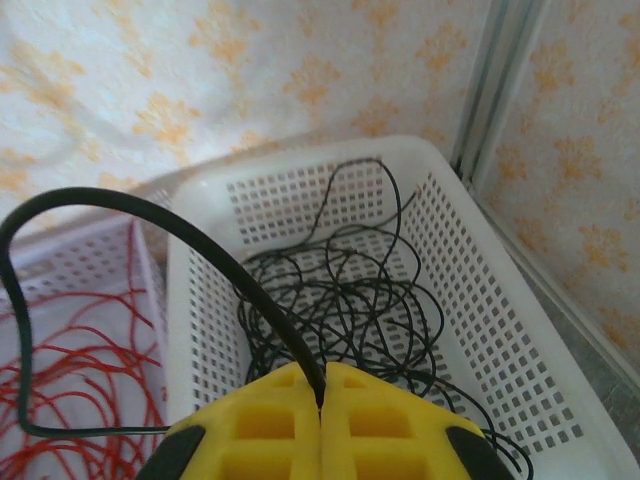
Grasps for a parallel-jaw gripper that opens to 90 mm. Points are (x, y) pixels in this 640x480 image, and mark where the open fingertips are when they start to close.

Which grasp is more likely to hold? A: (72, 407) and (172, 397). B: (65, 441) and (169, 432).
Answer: B

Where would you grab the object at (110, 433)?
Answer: [[108, 406], [112, 466]]

